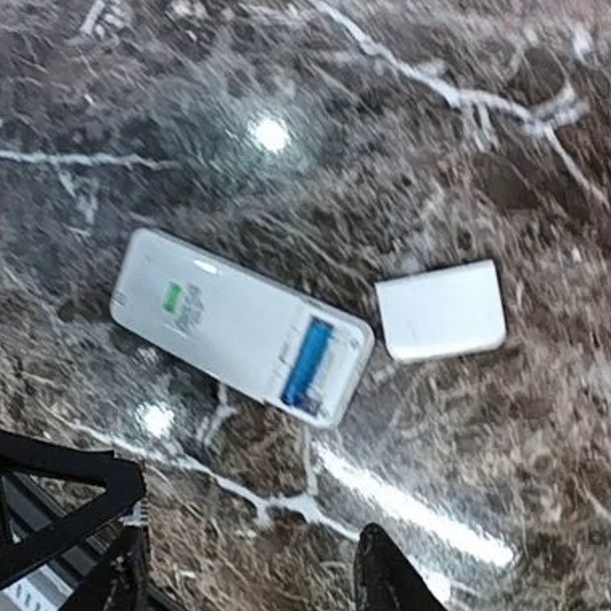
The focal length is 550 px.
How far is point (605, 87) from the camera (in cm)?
20.6
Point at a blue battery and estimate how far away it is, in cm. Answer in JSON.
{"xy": [319, 333], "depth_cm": 25.1}
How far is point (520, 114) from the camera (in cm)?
22.4
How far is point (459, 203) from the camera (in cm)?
23.7
